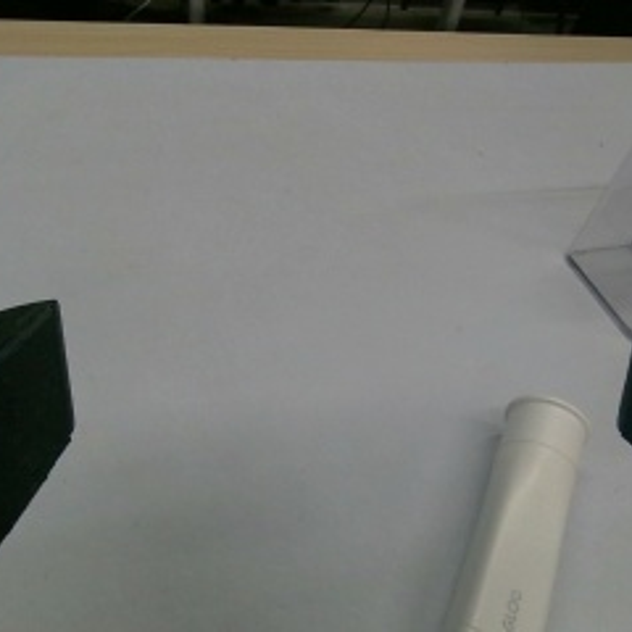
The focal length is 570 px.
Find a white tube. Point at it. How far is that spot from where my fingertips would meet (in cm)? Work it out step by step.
Where the fingertips would meet: at (360, 349), depth ~ 11.2 cm
White tube: at (504, 585), depth ~ 14.5 cm
Forward = object depth - fingertip depth = 14.5 - 11.2 = 3.3 cm
Right of the fingertips ~ 4.0 cm
Down from the fingertips ~ 6.3 cm
Total distance = sqrt(forward**2 + right**2 + down**2) = sqrt(3.3**2 + 4.0**2 + 6.3**2) = 8.2 cm
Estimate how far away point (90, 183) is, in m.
0.26
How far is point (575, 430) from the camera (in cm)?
17.7
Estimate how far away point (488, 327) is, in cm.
23.4
